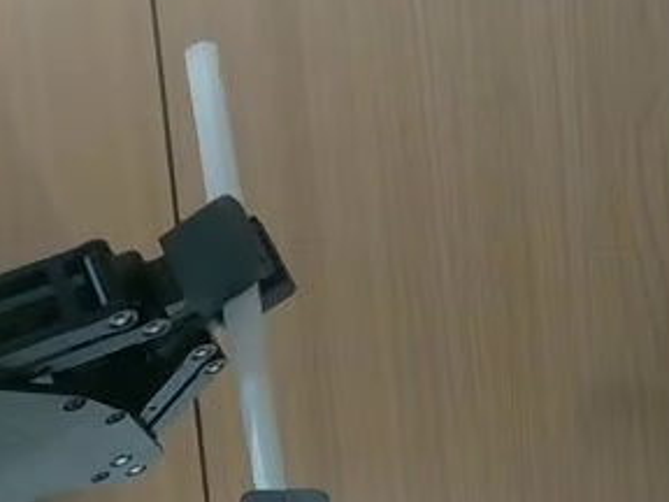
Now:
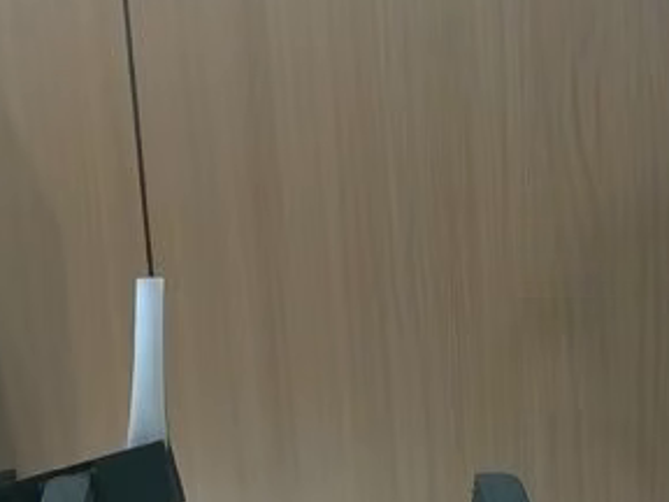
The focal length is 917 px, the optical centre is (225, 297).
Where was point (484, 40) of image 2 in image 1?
[538, 109]
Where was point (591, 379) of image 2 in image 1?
[668, 467]
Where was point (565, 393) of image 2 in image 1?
[640, 482]
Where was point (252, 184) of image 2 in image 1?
[294, 259]
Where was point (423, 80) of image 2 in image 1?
[474, 150]
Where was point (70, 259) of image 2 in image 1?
hidden
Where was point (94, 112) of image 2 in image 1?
[130, 186]
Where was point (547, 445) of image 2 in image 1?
out of view
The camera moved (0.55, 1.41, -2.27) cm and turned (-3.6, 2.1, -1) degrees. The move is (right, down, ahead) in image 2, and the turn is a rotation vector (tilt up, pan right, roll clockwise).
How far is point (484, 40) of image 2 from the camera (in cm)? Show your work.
Same point in image 1: (538, 109)
Lens distortion: small
With the camera's turn undone = (538, 109) rotated by (3.6, -2.1, 1) degrees = (509, 56)
Parallax in x = 509 - 484 = 25 px
Pixels from centre = 509 - 225 = 284 px
Depth = (focal length * move right - pixels from centre * move ahead) / parallax = (917 * 0.55 - 284 * (-2.27)) / 25 = (504.35 - (-644.68)) / 25 = 1149.03 / 25 = 46.0 cm
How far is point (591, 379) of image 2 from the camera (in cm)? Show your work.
Same point in image 1: (668, 467)
Lens distortion: small
With the camera's turn undone = (668, 467) rotated by (3.6, -2.1, 1) degrees = (621, 413)
Parallax in y = 413 - 379 = 34 px
Pixels from centre = 413 - 297 = 116 px
Depth = (focal length * move down - pixels from centre * move ahead) / parallax = (917 * 1.41 - 116 * (-2.27)) / 34 = (1292.97 - (-263.32)) / 34 = 1556.29 / 34 = 45.8 cm
